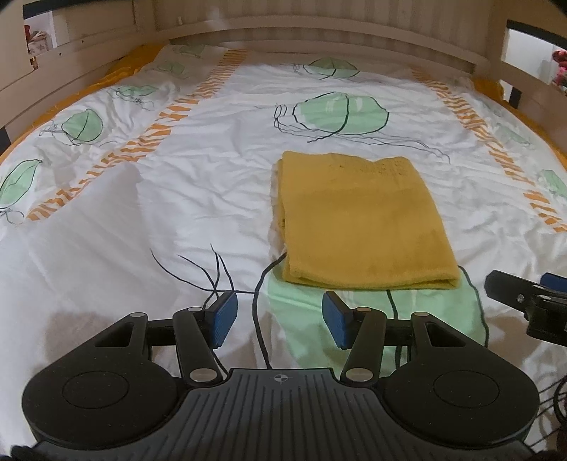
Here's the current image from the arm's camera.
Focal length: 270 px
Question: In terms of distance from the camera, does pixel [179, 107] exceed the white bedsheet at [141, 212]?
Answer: yes

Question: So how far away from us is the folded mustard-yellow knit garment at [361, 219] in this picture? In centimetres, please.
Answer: 27.2 centimetres

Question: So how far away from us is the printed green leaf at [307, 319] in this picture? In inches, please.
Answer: 8.5 inches

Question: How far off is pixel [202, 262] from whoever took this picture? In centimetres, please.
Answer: 24.6 centimetres

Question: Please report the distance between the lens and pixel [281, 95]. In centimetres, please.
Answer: 62.3 centimetres

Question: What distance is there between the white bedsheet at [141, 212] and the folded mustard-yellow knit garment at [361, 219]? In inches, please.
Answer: 9.4 inches

